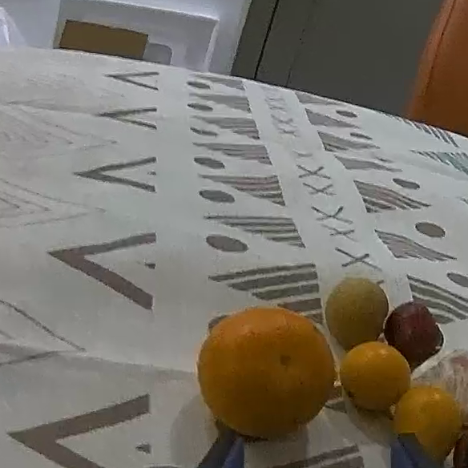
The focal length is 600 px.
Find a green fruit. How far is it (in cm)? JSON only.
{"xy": [356, 311], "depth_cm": 23.2}
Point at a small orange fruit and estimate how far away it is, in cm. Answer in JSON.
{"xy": [267, 369], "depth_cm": 17.2}
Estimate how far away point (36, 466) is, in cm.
14.9
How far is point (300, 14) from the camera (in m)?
1.522
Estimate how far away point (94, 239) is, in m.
0.234
